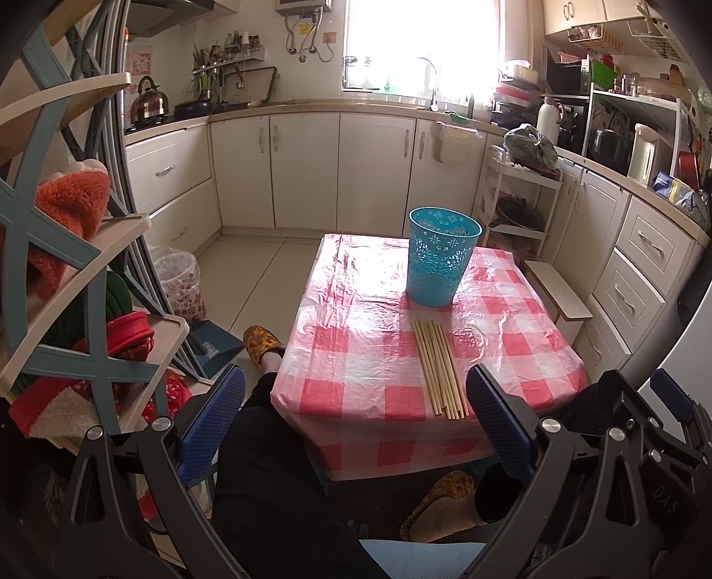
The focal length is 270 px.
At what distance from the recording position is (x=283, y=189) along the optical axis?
1.39m

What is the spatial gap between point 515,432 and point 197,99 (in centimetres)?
176.6

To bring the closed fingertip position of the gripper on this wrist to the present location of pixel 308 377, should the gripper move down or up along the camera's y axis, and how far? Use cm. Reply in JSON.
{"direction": "down", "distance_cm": 8.7}

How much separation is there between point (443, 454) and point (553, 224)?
1245 millimetres

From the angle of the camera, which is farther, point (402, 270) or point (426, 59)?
point (426, 59)

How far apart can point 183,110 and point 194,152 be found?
0.37 meters

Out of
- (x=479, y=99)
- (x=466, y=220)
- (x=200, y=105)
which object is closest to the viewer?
(x=466, y=220)

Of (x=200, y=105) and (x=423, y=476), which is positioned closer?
(x=423, y=476)

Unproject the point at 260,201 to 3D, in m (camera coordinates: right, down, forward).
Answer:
(-0.532, -0.498, 1.443)

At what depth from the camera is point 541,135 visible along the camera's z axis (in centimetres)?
87.0

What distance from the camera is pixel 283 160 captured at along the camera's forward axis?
4.234 feet

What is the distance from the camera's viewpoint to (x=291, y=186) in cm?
137.8

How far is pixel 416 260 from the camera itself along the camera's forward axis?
47.2 cm

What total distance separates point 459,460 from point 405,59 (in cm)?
206.1

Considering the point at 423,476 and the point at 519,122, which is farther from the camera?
the point at 519,122

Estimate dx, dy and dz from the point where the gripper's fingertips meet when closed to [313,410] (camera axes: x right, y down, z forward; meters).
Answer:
(-0.050, 0.119, 0.191)

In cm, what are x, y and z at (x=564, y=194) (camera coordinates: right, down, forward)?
(99.5, -44.7, 95.4)

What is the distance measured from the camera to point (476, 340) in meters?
0.44

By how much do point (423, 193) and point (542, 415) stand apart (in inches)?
48.24

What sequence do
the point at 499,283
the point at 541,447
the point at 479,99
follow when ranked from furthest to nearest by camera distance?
1. the point at 479,99
2. the point at 499,283
3. the point at 541,447

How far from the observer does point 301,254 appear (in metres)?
1.45

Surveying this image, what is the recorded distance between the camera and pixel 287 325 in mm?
1048

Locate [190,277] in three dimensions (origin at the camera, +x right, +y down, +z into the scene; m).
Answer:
(-0.598, -0.045, 0.876)

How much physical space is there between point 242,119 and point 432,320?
1.37m

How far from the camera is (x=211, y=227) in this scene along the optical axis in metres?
1.44

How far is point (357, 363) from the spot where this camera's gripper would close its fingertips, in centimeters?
27.2

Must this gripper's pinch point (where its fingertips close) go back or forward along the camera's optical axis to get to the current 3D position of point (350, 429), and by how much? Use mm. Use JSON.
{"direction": "forward", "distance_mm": 199}
